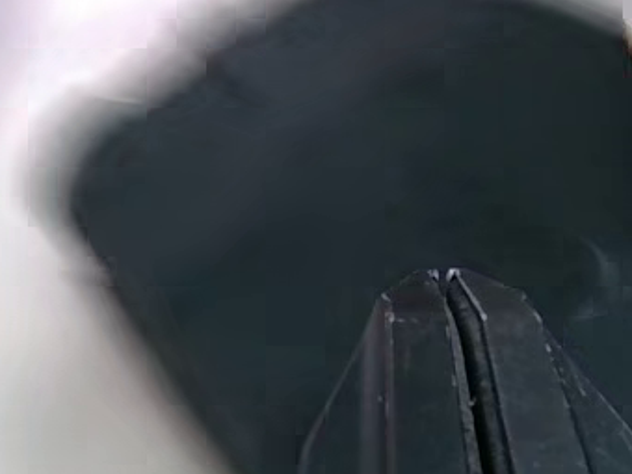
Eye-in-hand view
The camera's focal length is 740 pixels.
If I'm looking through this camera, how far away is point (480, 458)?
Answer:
I'd say 6.3 cm.
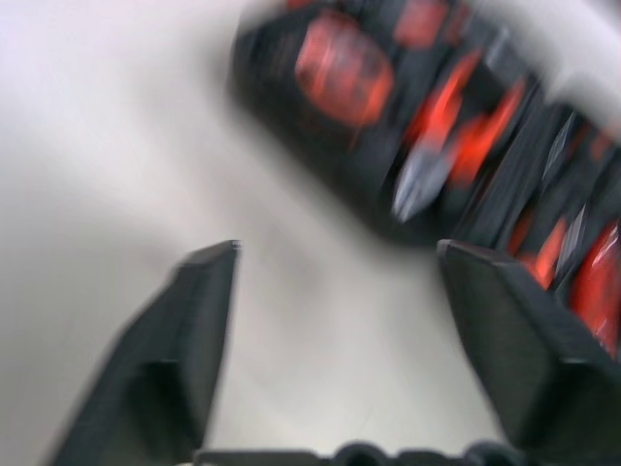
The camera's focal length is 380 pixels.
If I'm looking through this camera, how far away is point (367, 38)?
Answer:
I'd say 18.1 cm.
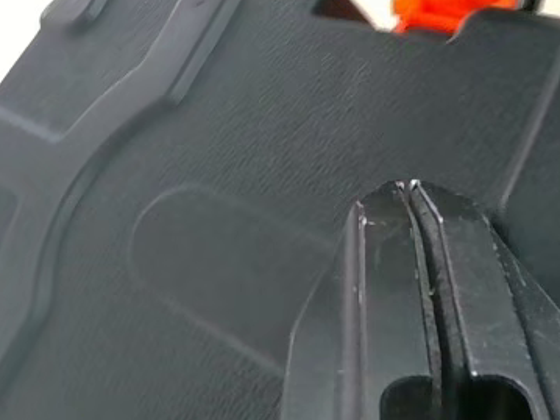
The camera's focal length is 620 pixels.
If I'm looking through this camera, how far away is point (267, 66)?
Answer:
I'd say 13.6 cm.
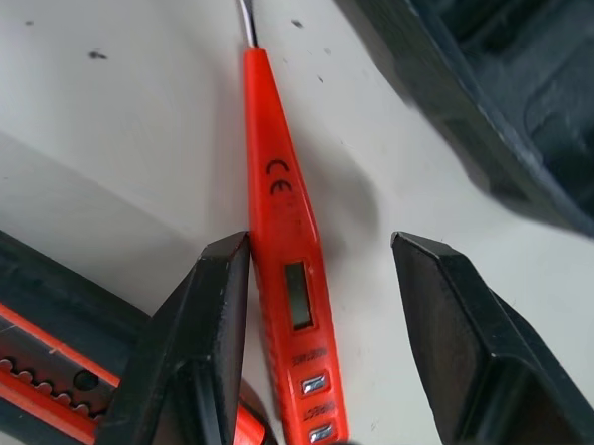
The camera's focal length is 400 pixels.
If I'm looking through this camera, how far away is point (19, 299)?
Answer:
I'd say 8.7 cm.
